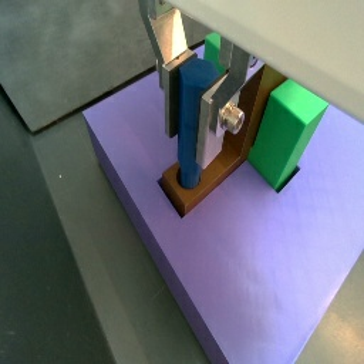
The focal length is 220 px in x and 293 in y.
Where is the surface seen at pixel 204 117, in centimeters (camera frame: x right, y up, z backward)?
(1.4, 2.6, -11.7)

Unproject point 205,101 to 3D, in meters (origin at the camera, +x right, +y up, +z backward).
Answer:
(0.014, 0.031, -0.113)

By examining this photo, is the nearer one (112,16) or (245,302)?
(245,302)

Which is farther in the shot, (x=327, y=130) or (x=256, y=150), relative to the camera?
(x=327, y=130)

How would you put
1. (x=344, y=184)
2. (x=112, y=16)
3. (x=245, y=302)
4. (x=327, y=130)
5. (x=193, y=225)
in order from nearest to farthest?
(x=245, y=302) → (x=193, y=225) → (x=344, y=184) → (x=327, y=130) → (x=112, y=16)

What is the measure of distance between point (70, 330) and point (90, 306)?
0.04 metres

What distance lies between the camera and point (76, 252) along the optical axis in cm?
21.5

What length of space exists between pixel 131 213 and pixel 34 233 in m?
0.08

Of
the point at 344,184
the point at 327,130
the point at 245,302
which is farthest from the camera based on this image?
the point at 327,130

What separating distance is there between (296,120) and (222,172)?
6.0 centimetres

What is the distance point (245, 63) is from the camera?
0.10m

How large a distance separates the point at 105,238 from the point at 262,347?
0.508 feet

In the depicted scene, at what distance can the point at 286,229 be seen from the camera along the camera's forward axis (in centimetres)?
17.0

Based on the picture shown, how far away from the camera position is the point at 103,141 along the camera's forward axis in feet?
0.68

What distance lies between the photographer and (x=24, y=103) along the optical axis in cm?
27.1

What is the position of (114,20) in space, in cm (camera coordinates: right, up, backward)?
(-8.9, 17.1, -30.9)

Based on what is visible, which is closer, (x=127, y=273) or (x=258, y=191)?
(x=258, y=191)

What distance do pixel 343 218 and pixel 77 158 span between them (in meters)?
0.27

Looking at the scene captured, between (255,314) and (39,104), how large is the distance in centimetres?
29.6

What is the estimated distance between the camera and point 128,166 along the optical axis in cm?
19.4

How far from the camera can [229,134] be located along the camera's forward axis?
0.19 meters

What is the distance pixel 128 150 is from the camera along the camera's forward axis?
20.3 cm

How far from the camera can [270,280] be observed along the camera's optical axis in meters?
0.15
